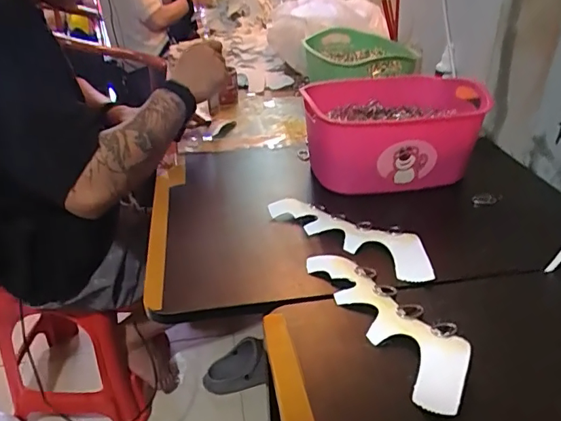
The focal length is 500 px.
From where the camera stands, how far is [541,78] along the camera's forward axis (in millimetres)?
907

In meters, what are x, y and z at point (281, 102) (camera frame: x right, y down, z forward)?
(0.002, -0.231, 1.060)

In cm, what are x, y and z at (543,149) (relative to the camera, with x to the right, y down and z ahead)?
(49.7, -11.5, 94.3)

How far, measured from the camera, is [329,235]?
25.06 inches

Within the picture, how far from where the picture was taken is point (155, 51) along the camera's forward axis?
1.90 meters

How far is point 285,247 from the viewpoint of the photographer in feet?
1.99

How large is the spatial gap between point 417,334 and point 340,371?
0.09 meters

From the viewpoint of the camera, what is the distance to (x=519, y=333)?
48.5 centimetres

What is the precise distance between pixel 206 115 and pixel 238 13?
64.2 cm

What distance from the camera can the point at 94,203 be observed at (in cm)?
71.2

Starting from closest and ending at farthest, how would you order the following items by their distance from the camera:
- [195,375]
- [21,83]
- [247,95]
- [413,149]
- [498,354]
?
[498,354] → [413,149] → [21,83] → [247,95] → [195,375]

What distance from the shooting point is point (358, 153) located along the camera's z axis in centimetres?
66.9

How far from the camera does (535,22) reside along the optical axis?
0.85 metres

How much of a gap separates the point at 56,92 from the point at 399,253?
540 mm

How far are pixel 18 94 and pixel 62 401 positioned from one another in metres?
0.76

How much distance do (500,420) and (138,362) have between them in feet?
3.37

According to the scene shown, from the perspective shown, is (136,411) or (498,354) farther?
(136,411)

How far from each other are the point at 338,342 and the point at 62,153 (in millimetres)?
552

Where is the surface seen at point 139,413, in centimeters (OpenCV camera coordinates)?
(-34.0, 49.1, 120.1)

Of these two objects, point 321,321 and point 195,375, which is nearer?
point 321,321

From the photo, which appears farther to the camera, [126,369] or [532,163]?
[126,369]

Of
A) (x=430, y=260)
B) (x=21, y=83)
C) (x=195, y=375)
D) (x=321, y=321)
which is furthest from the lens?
(x=195, y=375)

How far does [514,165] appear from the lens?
2.693 feet
